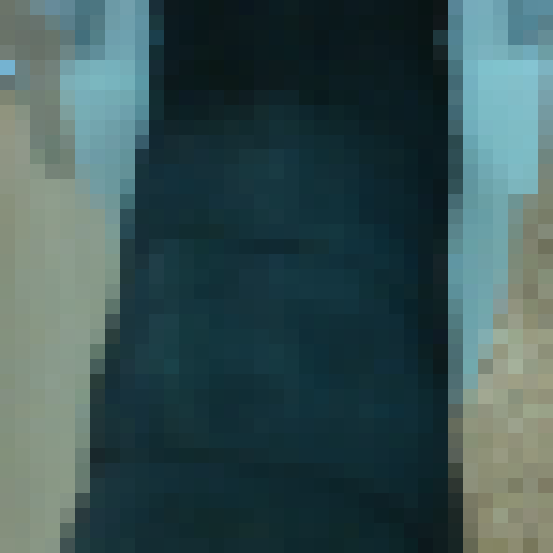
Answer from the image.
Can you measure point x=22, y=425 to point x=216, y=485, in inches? 4.2 inches.
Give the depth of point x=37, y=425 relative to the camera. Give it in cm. 23.3 centimeters.
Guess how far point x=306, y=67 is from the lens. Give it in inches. 5.9 inches.
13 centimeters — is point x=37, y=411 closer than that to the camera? No.
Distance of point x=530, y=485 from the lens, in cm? 28.4 centimeters.
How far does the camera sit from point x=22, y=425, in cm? 23.0 centimeters.
